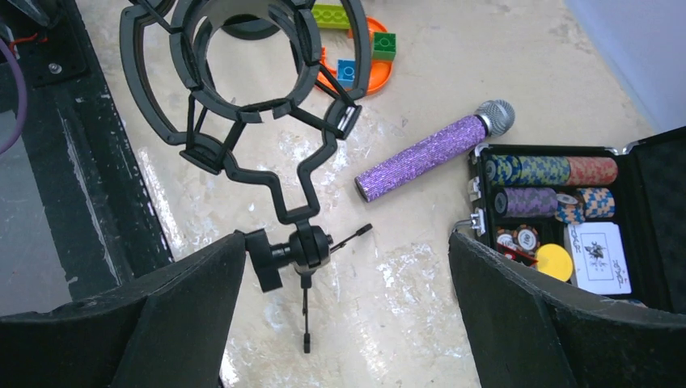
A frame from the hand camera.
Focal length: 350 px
Operator: I'd like to know the width of the purple microphone.
(A) 3.8 centimeters (B) 2.2 centimeters
Robot: A
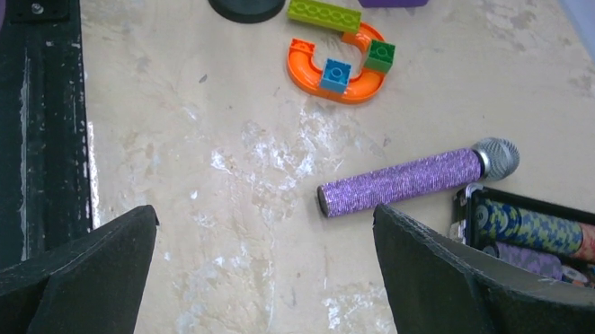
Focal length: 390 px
Operator: I'd like to know the width of the glittery purple microphone at (446, 171).
(A) 1.4 centimeters (B) 2.7 centimeters (C) 3.8 centimeters (D) 1.9 centimeters
Robot: C
